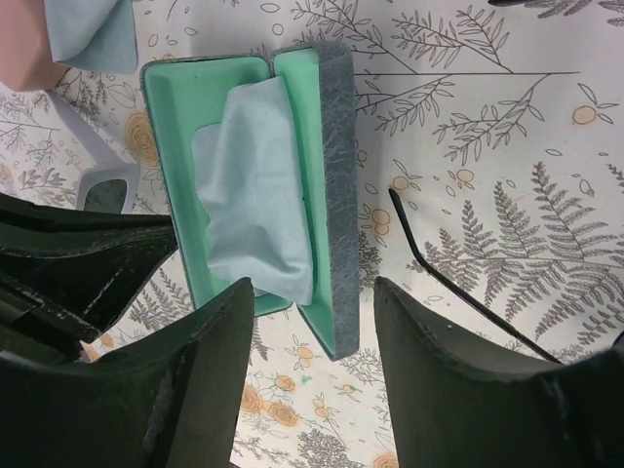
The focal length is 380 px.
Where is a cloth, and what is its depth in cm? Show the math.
Pixel: (250, 192)
Endpoints: (236, 87), (263, 291)
Size in the image = sqrt((263 - 236)**2 + (291 - 87)**2) = 206 px
Real size ~ 12.4 cm
Distance from the camera = focal length * real size / size in the image = 380 * 12.4 / 206 = 22.9 cm
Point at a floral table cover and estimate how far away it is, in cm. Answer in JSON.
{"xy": [490, 116], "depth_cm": 18.2}
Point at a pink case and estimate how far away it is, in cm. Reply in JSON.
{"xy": [29, 68], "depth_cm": 25.3}
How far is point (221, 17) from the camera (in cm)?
21.6
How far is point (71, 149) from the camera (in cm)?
31.1
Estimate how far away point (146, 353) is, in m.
0.076
